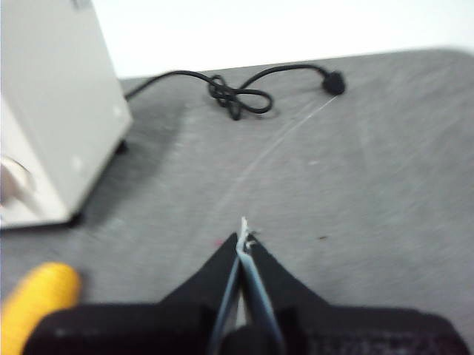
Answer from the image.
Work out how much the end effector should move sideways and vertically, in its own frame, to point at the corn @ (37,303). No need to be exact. Move the gripper 14 centimeters left and 9 centimeters down.
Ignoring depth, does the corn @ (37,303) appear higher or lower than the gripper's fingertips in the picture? The corn @ (37,303) is lower in the picture.
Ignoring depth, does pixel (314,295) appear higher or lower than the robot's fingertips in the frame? In the frame, pixel (314,295) appears lower than the robot's fingertips.
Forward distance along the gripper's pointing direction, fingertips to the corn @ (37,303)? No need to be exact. Around 7 centimeters to go.
